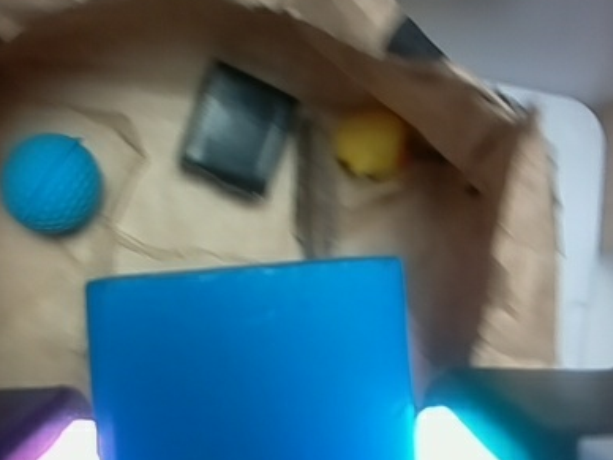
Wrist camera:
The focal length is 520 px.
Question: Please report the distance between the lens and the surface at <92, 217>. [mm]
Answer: It's about 229 millimeters away.

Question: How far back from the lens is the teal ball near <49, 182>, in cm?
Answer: 20.9 centimeters from the camera.

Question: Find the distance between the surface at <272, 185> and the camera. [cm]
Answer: Maybe 25.0 centimeters.

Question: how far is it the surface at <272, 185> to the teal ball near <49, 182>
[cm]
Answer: They're about 10.1 centimeters apart.

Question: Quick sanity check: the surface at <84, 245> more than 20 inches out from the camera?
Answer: no

